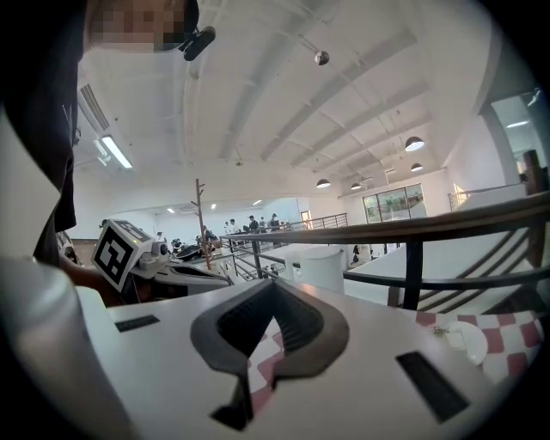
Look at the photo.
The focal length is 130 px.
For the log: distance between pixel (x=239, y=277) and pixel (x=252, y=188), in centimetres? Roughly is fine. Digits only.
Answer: 312
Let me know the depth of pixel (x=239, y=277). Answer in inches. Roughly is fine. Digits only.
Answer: 93
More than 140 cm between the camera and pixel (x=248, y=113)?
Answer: yes
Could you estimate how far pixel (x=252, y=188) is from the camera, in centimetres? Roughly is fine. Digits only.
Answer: 457
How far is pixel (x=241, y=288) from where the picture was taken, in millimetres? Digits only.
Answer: 84
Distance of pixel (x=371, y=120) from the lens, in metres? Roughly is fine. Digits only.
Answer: 2.79
